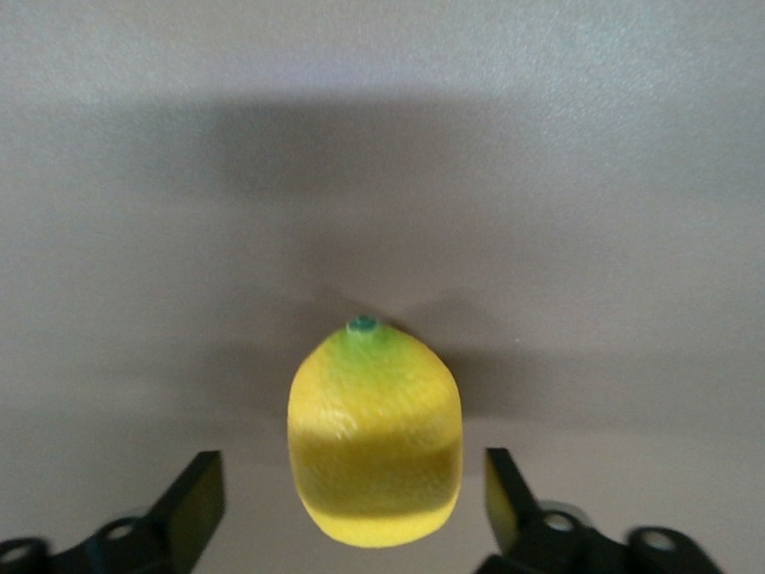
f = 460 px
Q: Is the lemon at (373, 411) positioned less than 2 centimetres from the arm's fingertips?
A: No
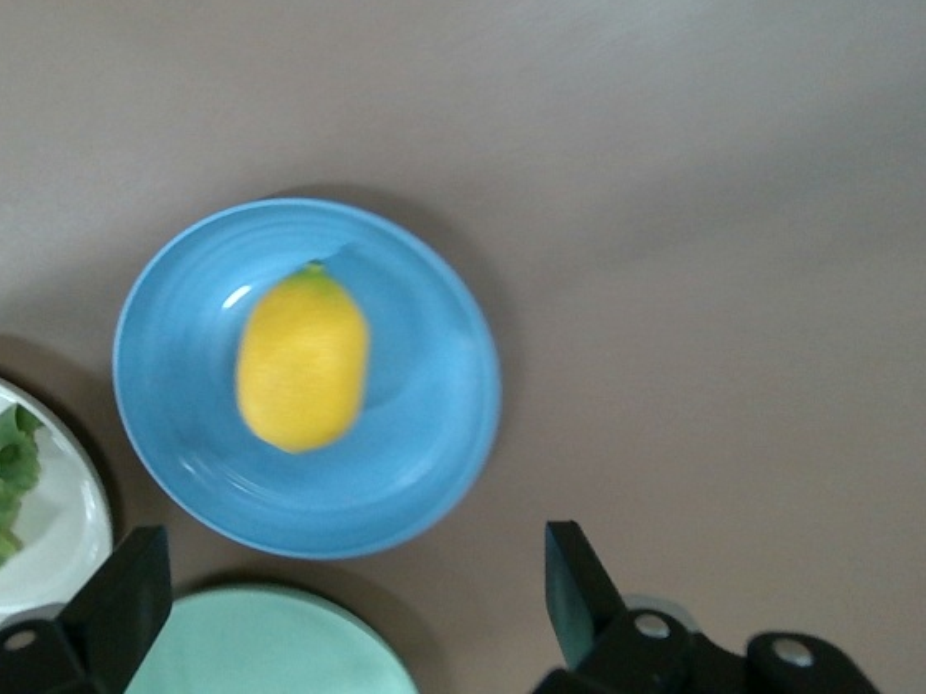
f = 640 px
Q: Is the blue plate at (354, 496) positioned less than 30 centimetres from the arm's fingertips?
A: Yes
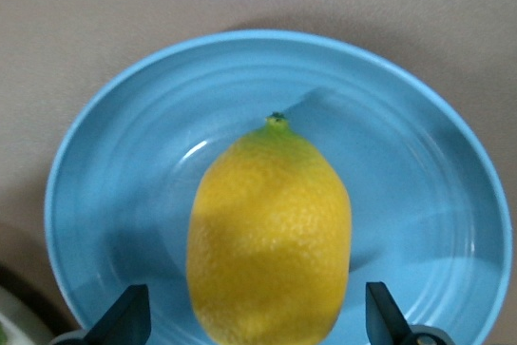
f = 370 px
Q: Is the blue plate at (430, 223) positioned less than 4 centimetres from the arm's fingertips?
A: No
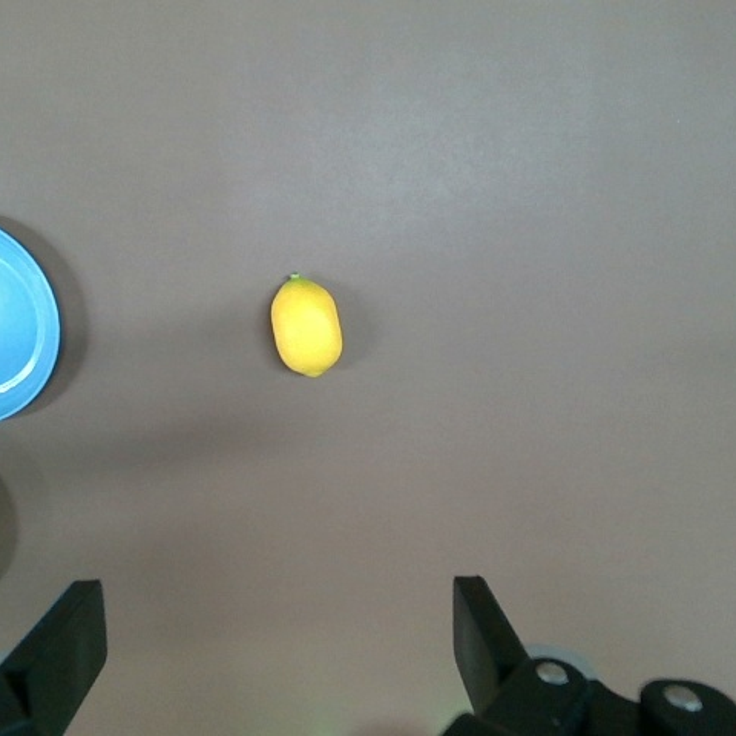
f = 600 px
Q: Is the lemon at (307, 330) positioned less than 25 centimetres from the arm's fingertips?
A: No
